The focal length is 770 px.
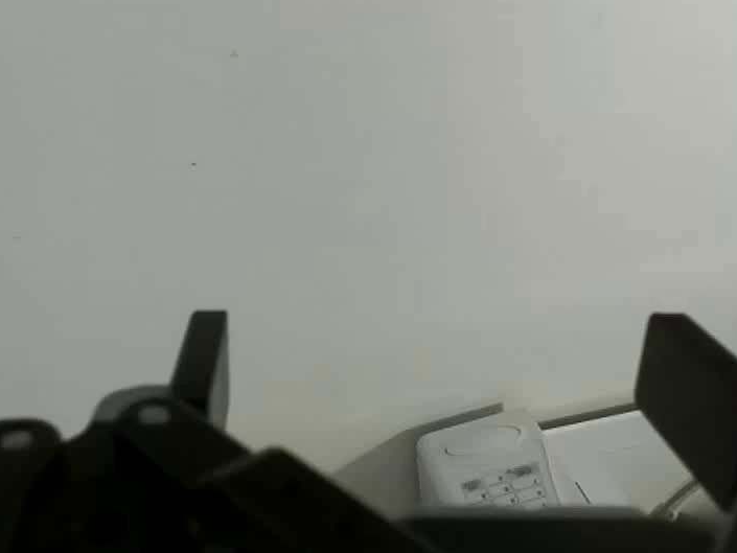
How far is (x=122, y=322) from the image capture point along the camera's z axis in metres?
0.58

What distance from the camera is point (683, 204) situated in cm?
63.8

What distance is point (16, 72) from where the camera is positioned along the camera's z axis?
478mm

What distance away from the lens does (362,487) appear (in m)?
0.72

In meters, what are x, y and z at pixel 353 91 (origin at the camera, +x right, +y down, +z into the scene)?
(-0.011, -0.130, 0.535)

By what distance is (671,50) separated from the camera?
57.1 cm

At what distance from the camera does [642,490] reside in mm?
726

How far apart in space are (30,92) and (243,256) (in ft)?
0.63

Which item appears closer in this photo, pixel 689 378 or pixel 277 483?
pixel 277 483

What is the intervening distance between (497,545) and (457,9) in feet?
1.58

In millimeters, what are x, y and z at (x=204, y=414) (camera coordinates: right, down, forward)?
(-27, 23, 125)

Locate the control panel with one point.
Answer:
[488, 459]

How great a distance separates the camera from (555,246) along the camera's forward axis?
63.3 cm

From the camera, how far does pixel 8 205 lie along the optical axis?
52.0 cm

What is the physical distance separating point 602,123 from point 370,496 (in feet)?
1.27

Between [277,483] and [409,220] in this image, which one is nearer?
[277,483]

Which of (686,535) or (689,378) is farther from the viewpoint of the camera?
(689,378)

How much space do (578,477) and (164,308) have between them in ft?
1.19
